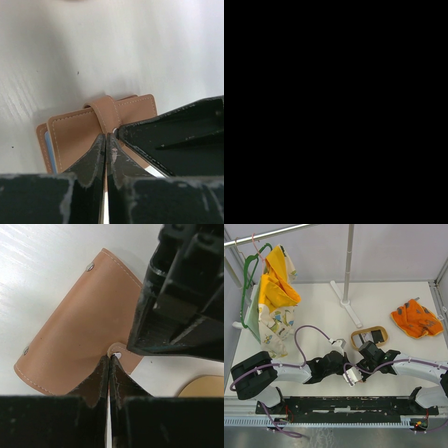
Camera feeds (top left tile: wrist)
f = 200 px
In this wrist-cam shot, is the card holder at pixel (x=89, y=133) on the left or the right side of the fingers?
left
